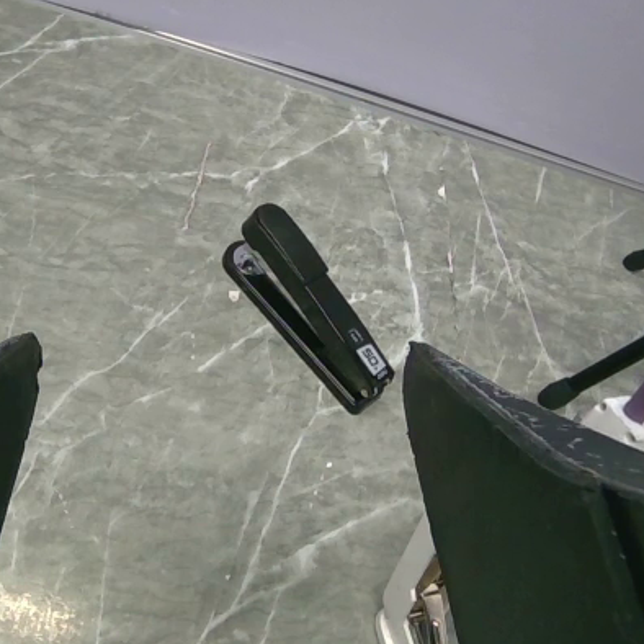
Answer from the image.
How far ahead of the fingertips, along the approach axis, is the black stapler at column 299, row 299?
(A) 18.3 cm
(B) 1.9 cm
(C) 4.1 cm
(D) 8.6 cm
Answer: A
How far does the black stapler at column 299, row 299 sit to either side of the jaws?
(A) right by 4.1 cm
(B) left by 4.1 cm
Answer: A
